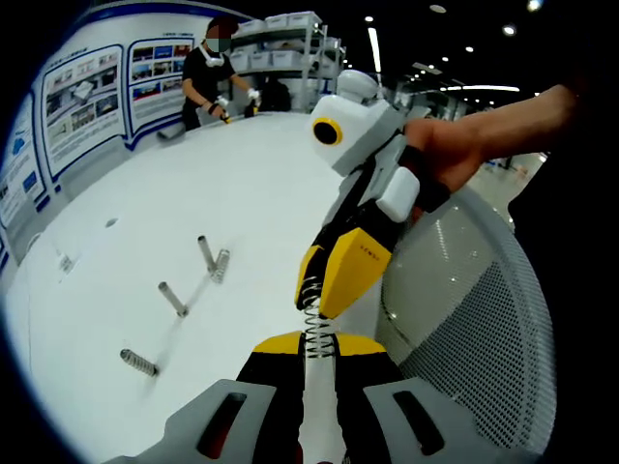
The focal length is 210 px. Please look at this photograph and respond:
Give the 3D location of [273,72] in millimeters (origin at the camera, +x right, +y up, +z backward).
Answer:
(-481, 1951, -1812)

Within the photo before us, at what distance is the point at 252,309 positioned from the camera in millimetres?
230

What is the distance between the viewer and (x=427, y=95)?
411.4 cm

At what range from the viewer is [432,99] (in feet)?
13.479

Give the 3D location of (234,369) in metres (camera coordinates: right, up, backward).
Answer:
(-0.083, -0.139, -0.171)

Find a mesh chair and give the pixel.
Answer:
[483, 338]

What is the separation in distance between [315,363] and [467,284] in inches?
7.61

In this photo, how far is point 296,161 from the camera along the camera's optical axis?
23.18 inches

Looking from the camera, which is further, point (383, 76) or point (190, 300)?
point (383, 76)

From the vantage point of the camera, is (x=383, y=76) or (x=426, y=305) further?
(x=383, y=76)

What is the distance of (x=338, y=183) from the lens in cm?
49.7

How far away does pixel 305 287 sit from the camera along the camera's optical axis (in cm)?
12.9

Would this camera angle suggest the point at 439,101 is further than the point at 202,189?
Yes

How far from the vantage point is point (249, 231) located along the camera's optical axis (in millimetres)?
335

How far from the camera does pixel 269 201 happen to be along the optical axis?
0.408 m

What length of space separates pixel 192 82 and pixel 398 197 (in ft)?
5.065

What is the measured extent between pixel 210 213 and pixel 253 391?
14.88 inches

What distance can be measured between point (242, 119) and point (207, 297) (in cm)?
141.0
